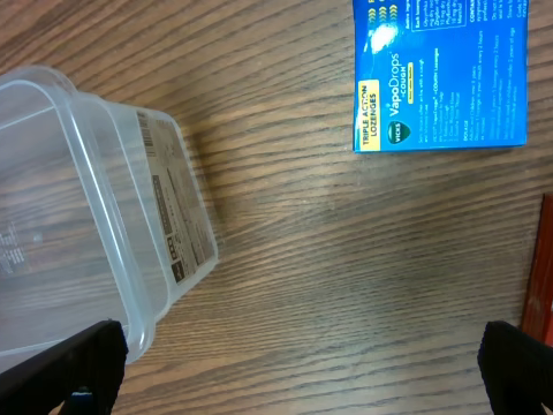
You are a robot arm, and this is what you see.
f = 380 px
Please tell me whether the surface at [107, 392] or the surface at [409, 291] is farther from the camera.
the surface at [409, 291]

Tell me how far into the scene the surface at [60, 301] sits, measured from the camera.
30.8 cm

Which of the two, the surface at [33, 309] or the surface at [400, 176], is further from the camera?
the surface at [33, 309]

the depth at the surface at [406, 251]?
22.0 cm

